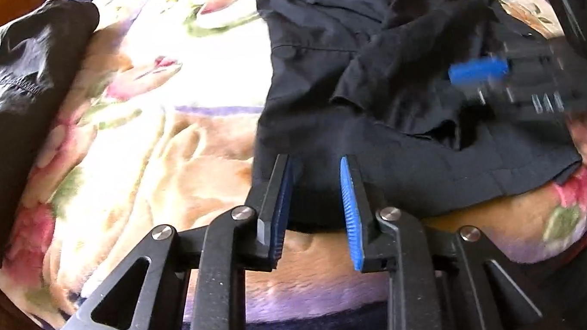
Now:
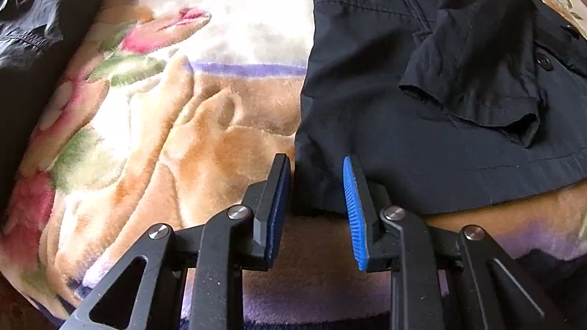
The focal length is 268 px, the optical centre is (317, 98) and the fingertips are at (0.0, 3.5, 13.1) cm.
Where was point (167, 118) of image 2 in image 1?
[144, 155]
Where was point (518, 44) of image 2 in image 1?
[463, 55]
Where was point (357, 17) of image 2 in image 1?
[308, 58]
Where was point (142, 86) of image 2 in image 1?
[124, 129]
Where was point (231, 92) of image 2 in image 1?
[197, 127]
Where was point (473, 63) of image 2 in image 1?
[401, 75]
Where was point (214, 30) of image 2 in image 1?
[184, 76]
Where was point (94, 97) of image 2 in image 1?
[84, 140]
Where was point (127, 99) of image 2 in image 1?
[112, 140]
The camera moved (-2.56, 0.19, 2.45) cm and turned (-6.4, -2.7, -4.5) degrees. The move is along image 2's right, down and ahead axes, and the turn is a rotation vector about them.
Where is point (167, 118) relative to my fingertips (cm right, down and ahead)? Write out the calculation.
In image 1: (144, 155)
Lens distortion: too large to triangulate
Estimated depth ~ 13.8 cm
Right of the camera ~ -8.7 cm
Down from the camera ~ 1.1 cm
From the fingertips = (right, down, depth) - fingertips = (-8.7, 1.1, 13.8) - (0.0, 3.5, 13.1) = (-8.7, -2.4, 0.7) cm
If I closed now, would that point be between the fingertips? no
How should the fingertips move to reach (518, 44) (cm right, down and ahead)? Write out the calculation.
In image 1: (463, 55)
Lens distortion: too large to triangulate
Estimated depth ~ 19.9 cm
Right of the camera ~ 19.3 cm
Down from the camera ~ -5.3 cm
From the fingertips = (right, down, depth) - fingertips = (19.3, -5.3, 19.9) - (0.0, 3.5, 13.1) = (19.3, -8.8, 6.8) cm
If I closed now, would that point be between the fingertips? no
